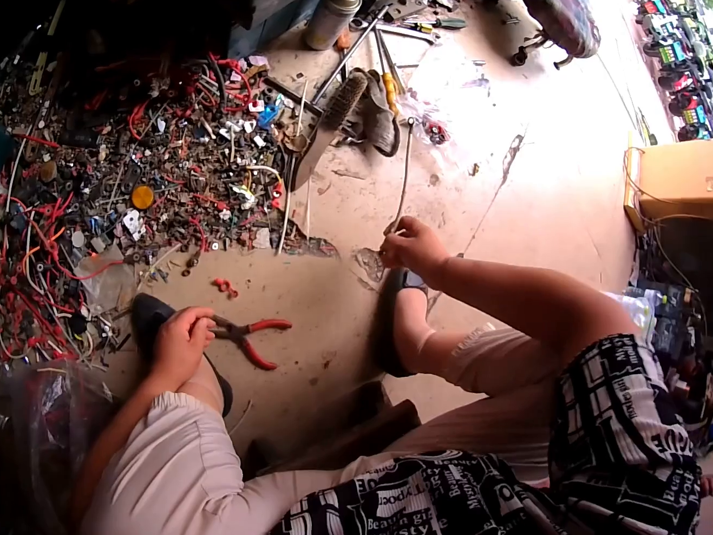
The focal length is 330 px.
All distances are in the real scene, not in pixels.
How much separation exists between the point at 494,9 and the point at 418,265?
0.880m

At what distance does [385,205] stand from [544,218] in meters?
0.530

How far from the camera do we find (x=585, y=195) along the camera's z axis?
36.62 inches

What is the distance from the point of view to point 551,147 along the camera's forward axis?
0.832m

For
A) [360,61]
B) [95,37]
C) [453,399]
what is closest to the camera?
[95,37]

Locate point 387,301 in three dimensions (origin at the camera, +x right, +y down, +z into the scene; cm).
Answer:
(5.9, 6.5, 63.4)

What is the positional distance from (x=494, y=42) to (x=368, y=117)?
0.540 meters

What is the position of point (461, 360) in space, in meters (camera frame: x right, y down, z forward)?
(0.154, 0.135, 0.457)

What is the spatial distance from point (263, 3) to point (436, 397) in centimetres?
80.5

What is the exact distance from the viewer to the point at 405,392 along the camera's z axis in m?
0.694

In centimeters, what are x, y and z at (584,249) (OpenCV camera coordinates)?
(79.0, -5.2, 95.9)

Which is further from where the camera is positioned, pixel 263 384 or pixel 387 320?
pixel 387 320

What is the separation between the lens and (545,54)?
83.0cm

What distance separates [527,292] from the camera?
31.8cm

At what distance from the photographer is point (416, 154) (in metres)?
0.634

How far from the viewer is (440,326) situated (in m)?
0.707

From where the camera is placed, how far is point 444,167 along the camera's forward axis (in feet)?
2.163

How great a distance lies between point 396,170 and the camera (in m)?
0.627

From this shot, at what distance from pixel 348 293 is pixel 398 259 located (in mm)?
154

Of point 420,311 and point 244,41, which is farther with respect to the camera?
point 420,311

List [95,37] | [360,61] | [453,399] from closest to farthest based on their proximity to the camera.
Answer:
1. [95,37]
2. [360,61]
3. [453,399]

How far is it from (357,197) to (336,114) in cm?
15.7
